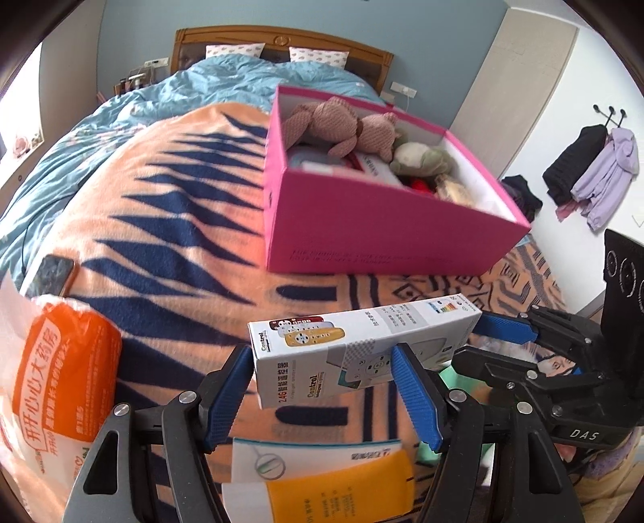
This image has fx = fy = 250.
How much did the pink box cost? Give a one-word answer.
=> Unknown
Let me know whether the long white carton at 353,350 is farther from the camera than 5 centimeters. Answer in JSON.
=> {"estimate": true}
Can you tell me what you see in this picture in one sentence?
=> I see my black and blue gripper around a white carton above a bed with a patterned blanket, with an open pink box of soft toys and other items behind it and clothes hanging on the wall.
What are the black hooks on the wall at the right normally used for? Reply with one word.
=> Hanging
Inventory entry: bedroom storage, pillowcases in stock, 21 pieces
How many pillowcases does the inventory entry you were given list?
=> The entry lists 21 pieces.
